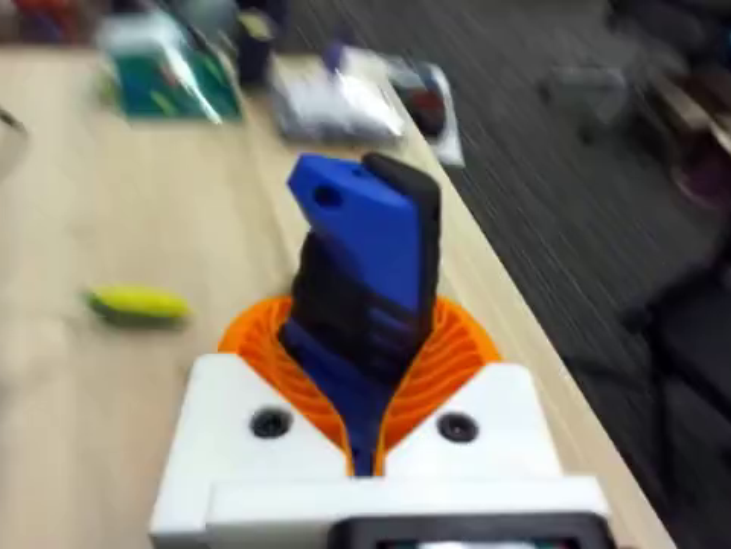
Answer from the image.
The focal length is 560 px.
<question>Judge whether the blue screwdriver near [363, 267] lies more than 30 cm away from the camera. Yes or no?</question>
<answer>No</answer>
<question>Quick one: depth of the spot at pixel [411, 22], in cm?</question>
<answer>259.3</answer>
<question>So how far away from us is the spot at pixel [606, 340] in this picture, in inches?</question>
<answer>68.2</answer>
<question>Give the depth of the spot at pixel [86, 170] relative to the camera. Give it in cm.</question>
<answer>60.0</answer>
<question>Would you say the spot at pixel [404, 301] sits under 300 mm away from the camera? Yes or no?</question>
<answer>Yes</answer>
